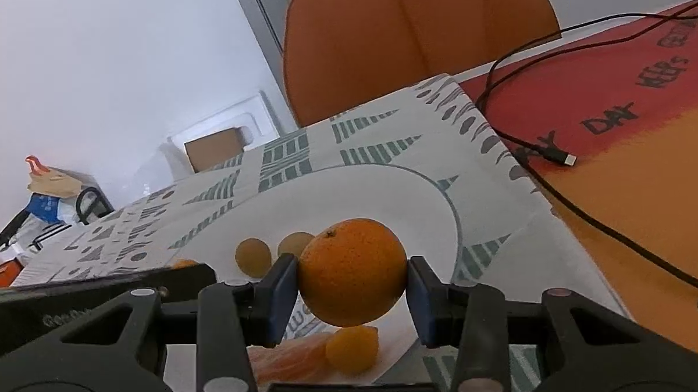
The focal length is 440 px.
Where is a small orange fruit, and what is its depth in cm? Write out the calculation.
Position in the image: (353, 268)
Endpoints: (305, 301), (401, 244)
Apparent size = √((401 − 305)² + (301 − 244)²) = 112 px
True size ≈ 3.2 cm
Depth = focal length × true size ÷ apparent size = 440 × 3.2 ÷ 112 = 12.6 cm
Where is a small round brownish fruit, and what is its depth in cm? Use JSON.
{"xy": [253, 254], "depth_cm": 28.2}
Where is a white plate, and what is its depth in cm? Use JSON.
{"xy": [395, 197], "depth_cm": 26.4}
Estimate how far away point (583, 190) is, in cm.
24.8
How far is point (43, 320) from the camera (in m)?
0.106
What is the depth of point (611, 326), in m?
0.070
